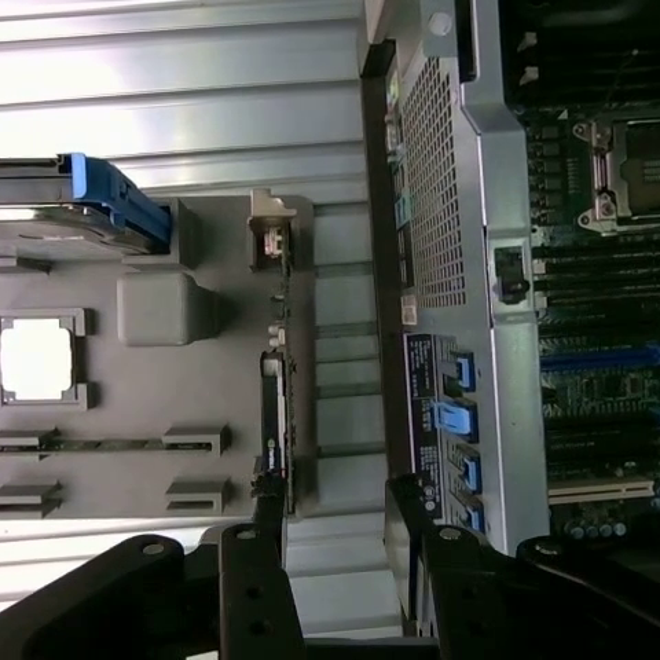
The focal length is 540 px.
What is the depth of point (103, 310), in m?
0.349
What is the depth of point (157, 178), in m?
0.352
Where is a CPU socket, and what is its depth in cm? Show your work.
Location: (657, 158)
Edges: (651, 111), (659, 230)
Span in pixels = sqrt((659 - 651)^2 + (230 - 111)^2) = 119 px
Actual span: about 7.4 cm
Depth = focal length * actual span / span in pixels = 540 * 7.4 / 119 = 33.6 cm
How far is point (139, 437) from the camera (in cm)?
35.0
